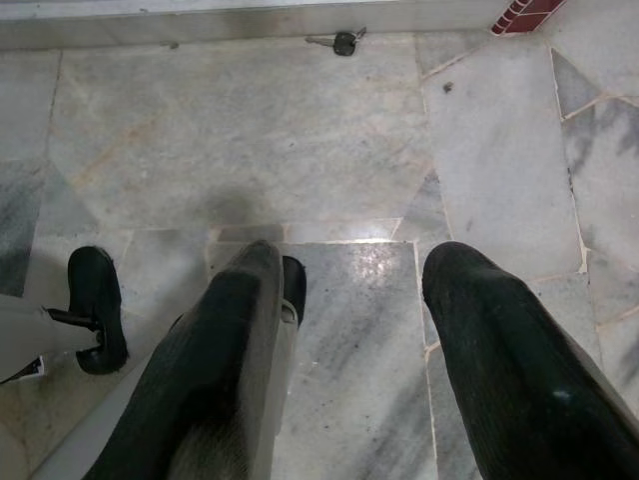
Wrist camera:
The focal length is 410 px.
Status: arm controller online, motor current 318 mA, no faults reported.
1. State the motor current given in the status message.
318 mA
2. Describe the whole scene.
The camera looks down at a floor of irregular grey and white marble pieces with pale joints. Two dark gripper fingers reach in from the bottom, and a key with a black head lies near a raised ledge at the top. A black and light grey object is partly visible at the left, and a bit of dark red shows at the top right.
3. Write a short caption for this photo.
A gripper hovers above a marble floor with a key lying near the ledge.
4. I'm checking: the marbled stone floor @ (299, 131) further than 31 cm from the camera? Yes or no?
Yes.
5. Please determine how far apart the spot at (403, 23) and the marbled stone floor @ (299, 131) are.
Estimated: 22.5 cm.
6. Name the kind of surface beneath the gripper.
A grey-and-white marble floor
